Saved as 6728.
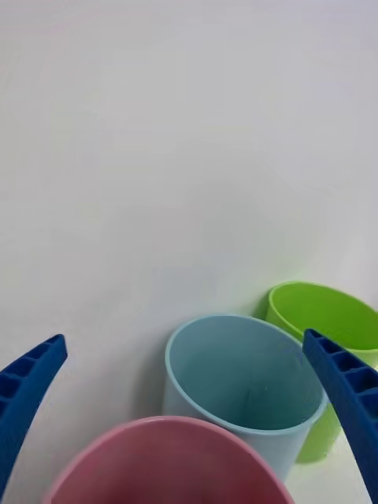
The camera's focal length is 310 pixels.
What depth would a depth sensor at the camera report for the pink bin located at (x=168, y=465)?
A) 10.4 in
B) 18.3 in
A
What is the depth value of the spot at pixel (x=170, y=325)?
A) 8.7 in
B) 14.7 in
B
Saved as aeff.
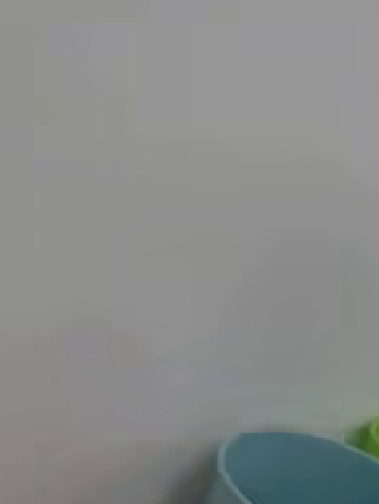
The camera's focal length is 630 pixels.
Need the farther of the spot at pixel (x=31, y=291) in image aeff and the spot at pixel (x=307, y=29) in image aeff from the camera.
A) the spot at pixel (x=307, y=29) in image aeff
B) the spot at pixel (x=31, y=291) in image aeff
A
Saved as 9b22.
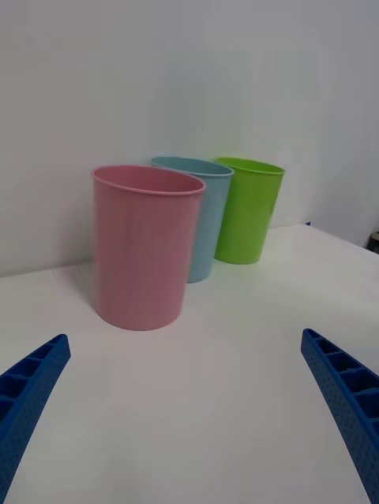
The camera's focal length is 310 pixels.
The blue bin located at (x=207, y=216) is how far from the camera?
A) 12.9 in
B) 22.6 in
B
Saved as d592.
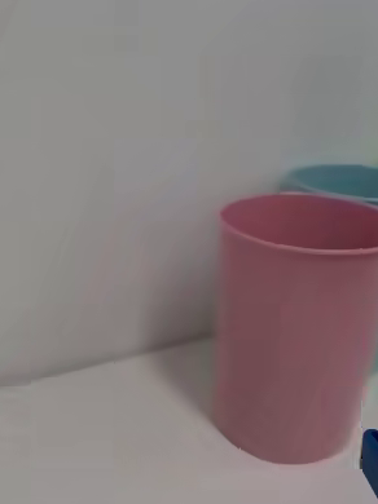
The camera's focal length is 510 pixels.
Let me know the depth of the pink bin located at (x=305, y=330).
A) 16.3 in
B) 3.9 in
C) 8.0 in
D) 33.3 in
A
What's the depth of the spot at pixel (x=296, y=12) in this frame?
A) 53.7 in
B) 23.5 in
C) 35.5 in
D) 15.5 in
B
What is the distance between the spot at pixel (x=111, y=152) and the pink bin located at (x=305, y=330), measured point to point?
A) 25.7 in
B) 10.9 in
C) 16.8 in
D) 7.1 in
B
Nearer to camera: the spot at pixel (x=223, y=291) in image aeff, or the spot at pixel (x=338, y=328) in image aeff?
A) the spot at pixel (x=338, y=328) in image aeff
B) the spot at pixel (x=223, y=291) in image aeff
B
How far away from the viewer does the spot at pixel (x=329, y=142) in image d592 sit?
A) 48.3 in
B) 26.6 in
B
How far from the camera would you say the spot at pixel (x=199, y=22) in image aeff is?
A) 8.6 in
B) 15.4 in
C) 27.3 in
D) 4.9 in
B
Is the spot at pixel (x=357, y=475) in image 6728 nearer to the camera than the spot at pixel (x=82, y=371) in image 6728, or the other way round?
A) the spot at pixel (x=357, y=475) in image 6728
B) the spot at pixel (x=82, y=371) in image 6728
B
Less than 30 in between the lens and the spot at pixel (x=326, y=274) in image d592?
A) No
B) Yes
B
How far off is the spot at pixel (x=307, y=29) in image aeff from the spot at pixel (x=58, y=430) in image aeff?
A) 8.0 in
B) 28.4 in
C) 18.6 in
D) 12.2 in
D
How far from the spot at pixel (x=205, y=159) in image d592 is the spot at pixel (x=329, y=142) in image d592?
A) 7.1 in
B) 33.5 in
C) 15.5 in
A
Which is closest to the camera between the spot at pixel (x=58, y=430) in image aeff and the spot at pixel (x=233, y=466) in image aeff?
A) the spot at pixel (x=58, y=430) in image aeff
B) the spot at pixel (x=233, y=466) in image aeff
A
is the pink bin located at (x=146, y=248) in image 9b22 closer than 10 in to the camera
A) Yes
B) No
B
